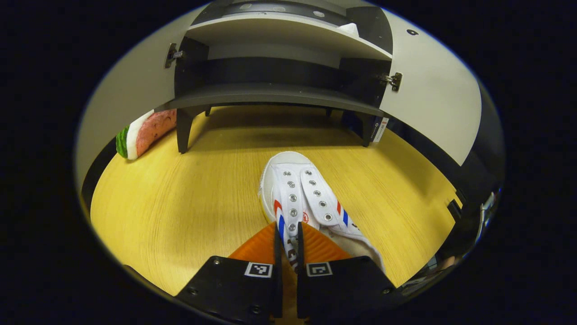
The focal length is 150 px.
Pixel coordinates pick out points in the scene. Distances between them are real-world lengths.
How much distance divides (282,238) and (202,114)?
483mm

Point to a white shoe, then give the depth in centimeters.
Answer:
(306, 194), 15.9 centimeters

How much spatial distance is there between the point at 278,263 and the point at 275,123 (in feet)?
1.245

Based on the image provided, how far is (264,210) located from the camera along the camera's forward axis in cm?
15.2

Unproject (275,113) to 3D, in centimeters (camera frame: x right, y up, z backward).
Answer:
(-3.8, 19.7, -45.8)

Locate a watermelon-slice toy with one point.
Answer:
(142,132)

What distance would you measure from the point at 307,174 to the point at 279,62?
16.76 inches

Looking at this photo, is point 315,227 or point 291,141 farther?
point 291,141

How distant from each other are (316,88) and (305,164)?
1.122 ft

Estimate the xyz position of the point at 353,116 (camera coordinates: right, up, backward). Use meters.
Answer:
(0.218, 0.180, -0.414)

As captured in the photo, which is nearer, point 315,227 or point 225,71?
point 315,227

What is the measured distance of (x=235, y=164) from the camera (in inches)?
9.31

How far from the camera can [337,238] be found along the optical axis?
129mm

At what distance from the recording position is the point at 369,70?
0.272 m

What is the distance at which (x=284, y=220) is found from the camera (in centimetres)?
13.4

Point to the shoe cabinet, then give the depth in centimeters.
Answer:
[270, 95], 20.4 centimeters

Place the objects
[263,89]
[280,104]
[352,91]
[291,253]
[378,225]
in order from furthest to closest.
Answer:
[280,104] → [352,91] → [263,89] → [378,225] → [291,253]

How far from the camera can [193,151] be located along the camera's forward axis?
247 mm

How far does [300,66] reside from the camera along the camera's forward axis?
37.3cm

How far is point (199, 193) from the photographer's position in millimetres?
177
